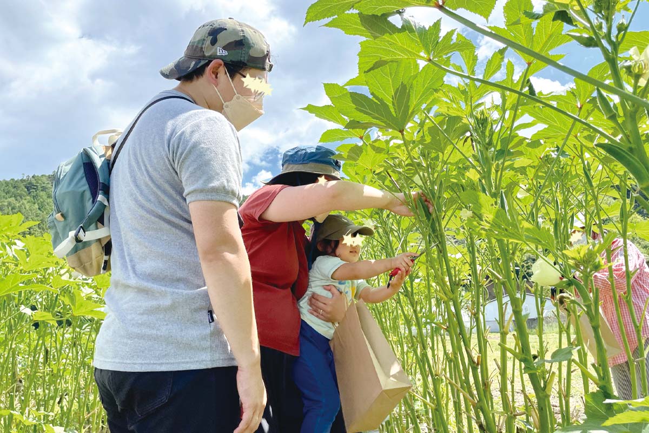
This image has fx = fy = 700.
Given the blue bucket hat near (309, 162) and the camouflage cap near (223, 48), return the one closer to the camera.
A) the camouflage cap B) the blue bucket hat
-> A) the camouflage cap
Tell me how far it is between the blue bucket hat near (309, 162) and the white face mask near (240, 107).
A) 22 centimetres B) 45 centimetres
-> B) 45 centimetres
